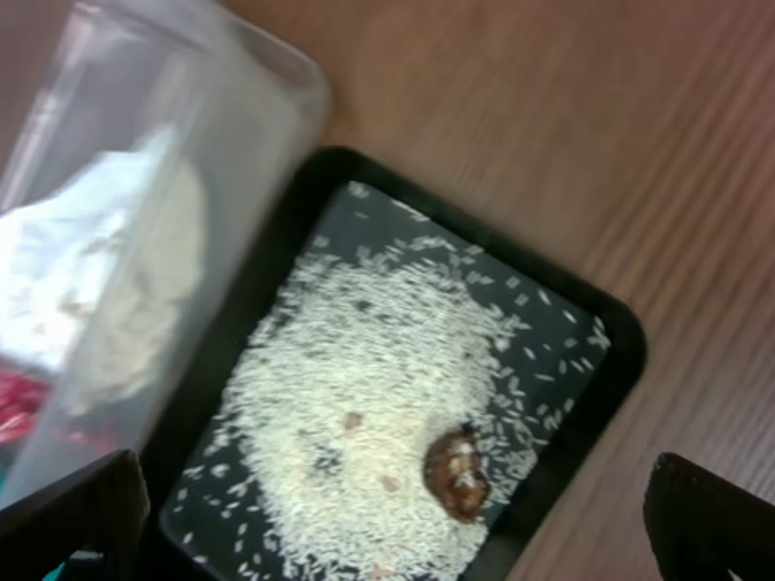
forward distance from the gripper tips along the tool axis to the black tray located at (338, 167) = 20.7 cm
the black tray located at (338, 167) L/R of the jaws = left
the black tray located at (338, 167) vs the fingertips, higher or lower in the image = higher
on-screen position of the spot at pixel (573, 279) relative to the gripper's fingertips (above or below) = above
